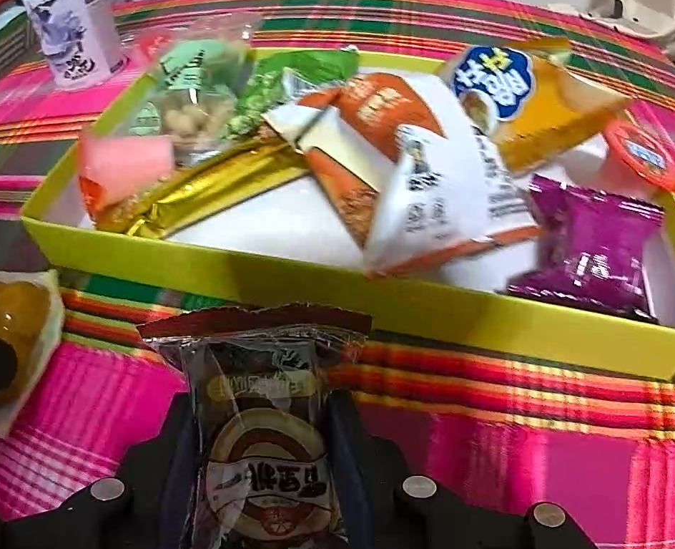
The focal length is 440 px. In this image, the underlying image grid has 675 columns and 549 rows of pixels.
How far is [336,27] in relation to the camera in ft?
1.114

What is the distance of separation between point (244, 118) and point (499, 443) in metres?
0.165

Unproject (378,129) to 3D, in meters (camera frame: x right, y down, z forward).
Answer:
(0.014, -0.045, 0.133)

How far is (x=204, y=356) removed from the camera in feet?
0.354

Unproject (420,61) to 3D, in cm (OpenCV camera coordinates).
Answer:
(4.9, -11.5, 21.9)

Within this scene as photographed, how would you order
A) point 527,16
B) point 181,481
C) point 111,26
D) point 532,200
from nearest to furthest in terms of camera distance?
1. point 181,481
2. point 532,200
3. point 111,26
4. point 527,16

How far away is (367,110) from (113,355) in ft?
0.412

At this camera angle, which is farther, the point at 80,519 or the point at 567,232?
the point at 567,232

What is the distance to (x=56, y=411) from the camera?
0.132 meters

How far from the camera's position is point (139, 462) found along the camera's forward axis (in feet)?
0.260

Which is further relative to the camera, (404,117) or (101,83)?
(101,83)

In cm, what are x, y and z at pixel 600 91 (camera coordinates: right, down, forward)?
(10.7, -7.1, 14.0)

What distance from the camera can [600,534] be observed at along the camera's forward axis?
0.351 ft

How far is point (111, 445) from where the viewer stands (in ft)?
0.413

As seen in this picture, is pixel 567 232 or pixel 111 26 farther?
pixel 111 26

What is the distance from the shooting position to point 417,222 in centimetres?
12.6

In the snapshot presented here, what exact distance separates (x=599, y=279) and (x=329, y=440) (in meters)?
0.104

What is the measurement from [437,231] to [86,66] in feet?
0.998

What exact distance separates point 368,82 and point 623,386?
14.4 centimetres

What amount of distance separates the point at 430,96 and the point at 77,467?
17.2cm

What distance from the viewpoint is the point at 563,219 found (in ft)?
0.491

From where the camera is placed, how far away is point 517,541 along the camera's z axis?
0.226 ft

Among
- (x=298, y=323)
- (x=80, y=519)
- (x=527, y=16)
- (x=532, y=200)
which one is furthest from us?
(x=527, y=16)
